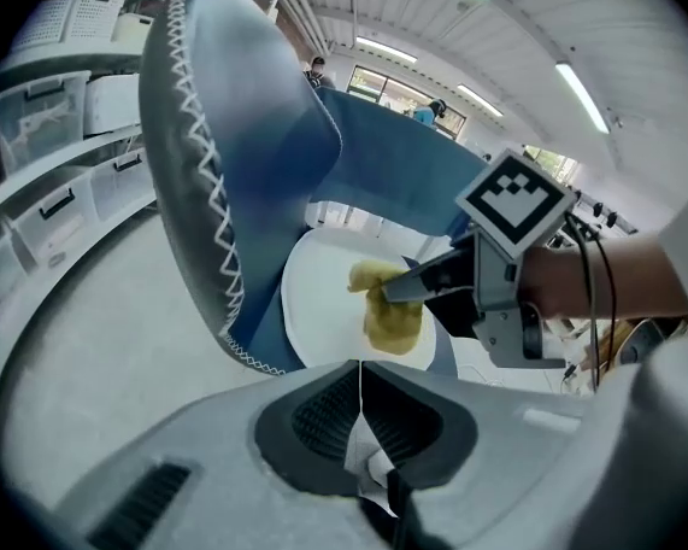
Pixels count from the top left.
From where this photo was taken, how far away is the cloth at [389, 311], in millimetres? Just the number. 203
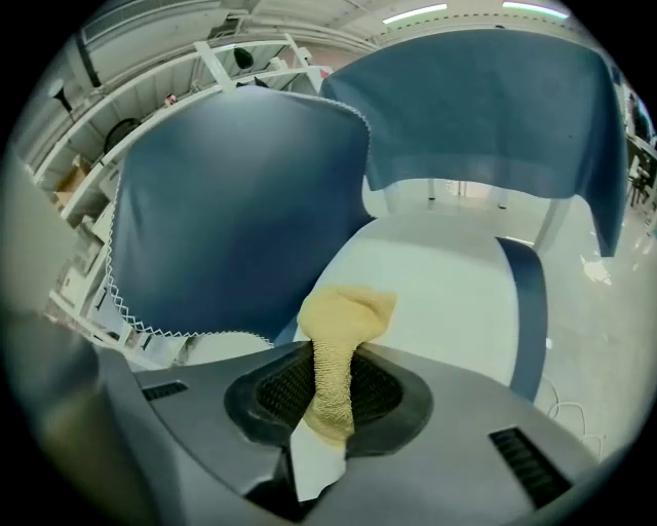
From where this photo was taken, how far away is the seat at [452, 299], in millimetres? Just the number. 172
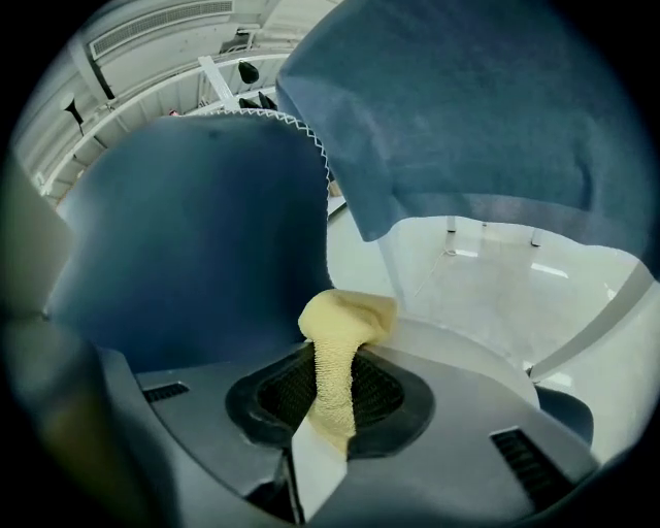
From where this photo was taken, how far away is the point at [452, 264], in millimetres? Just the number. 669
